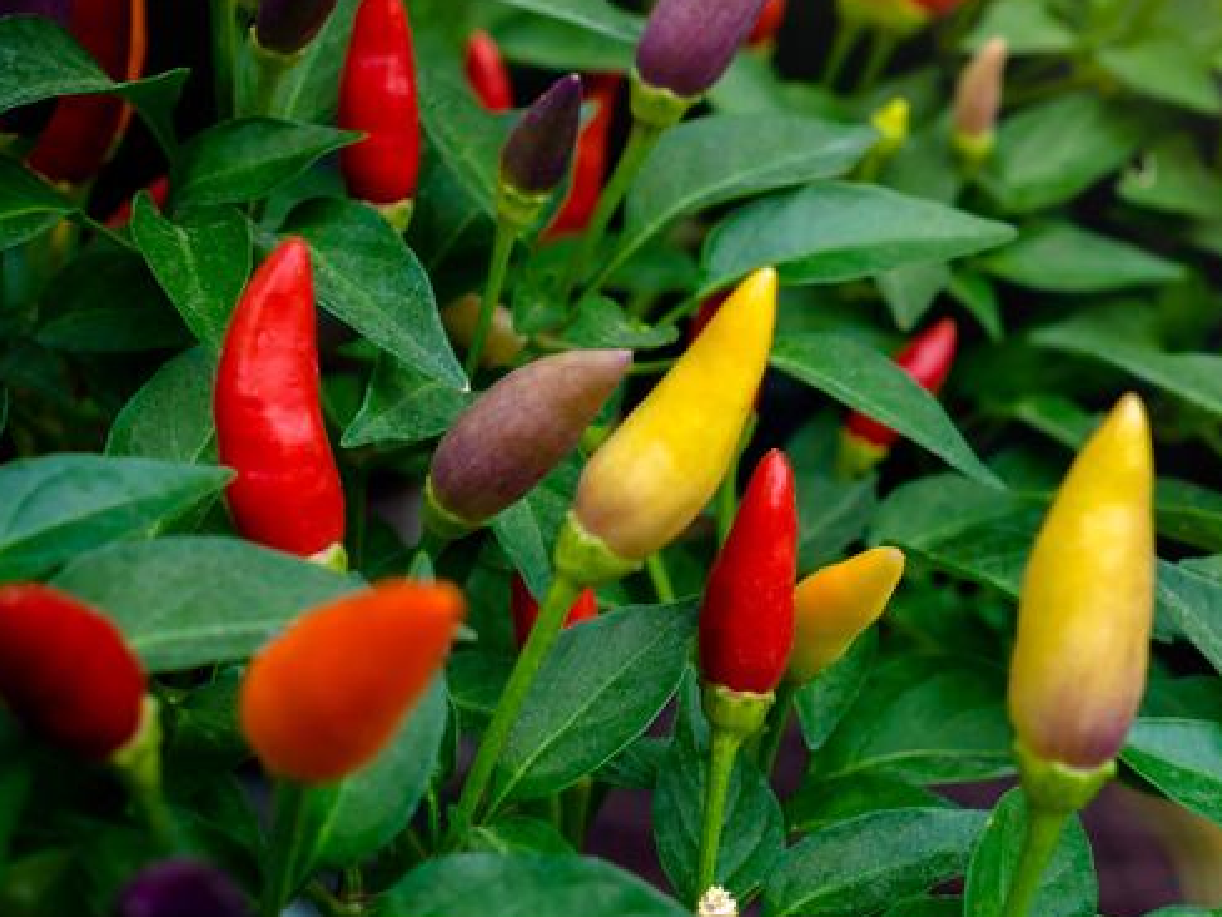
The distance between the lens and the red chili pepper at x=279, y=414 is 32.4 cm.
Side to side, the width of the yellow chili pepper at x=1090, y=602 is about 1.3 cm.
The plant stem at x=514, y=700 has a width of 0.3 cm.
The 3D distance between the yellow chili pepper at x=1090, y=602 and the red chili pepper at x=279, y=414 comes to 9.6 cm.
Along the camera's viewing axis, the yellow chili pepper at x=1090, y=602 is 29.7 cm out.
